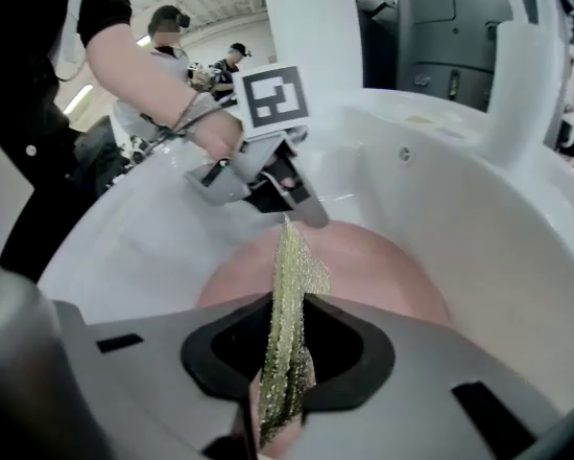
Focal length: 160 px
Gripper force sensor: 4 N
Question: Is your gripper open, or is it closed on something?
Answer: Closed on something

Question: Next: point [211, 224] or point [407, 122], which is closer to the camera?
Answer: point [407, 122]

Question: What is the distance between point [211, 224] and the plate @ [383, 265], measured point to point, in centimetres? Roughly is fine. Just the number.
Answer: 25

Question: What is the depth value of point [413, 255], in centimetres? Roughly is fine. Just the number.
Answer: 16

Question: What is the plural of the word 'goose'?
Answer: Geese

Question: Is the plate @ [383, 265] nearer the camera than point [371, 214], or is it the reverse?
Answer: plate @ [383, 265]

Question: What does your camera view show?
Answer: Your gripper is holding a long, sparkly greenish item over a white basin with a round pink surface in it, while a person's arm with another gripper reaches in and people stand in the background.

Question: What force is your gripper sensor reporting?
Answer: The gripper force sensor reads 4 N.

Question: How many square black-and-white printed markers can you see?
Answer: There is one square black-and-white marker.

